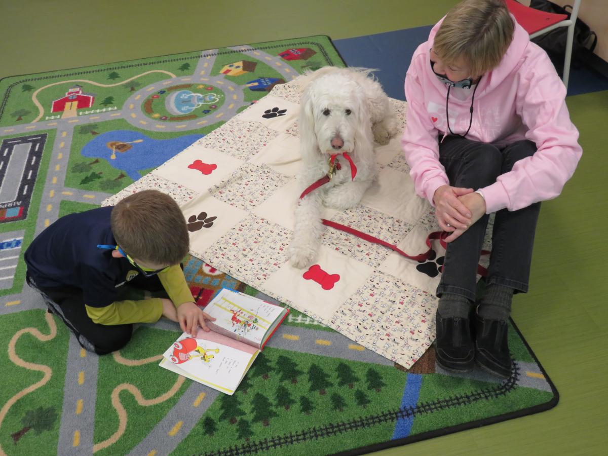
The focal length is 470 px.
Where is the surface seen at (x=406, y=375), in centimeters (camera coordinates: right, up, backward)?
(35, -51, -163)

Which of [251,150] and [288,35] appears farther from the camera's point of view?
[288,35]

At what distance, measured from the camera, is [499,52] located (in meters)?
1.52

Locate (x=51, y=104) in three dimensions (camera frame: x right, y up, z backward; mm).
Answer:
(-1621, 795, -3039)

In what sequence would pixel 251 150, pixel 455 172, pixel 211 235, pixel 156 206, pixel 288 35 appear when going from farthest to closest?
pixel 288 35 > pixel 251 150 > pixel 211 235 > pixel 455 172 > pixel 156 206

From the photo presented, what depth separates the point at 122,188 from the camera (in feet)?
7.91

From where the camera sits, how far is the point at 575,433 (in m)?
1.47

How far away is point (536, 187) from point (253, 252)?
1.13m

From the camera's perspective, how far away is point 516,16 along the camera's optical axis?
2555 millimetres

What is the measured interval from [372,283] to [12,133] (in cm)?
235

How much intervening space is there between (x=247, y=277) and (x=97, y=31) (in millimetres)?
2994

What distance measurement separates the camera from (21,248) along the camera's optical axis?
7.06ft

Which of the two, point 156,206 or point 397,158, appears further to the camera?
point 397,158

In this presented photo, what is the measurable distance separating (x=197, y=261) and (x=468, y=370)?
116 cm

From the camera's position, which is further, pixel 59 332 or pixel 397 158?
pixel 397 158

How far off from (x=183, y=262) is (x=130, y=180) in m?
0.71

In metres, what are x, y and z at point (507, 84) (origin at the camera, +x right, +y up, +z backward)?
(0.73, 0.52, -1.70)

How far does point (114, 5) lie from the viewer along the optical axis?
423 cm

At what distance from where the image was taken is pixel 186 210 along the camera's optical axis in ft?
7.41

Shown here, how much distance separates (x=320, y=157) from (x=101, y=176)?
1.20 metres

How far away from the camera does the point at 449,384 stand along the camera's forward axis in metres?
1.60

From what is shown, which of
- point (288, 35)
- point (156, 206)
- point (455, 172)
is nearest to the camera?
point (156, 206)

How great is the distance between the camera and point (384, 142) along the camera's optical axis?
2.56m
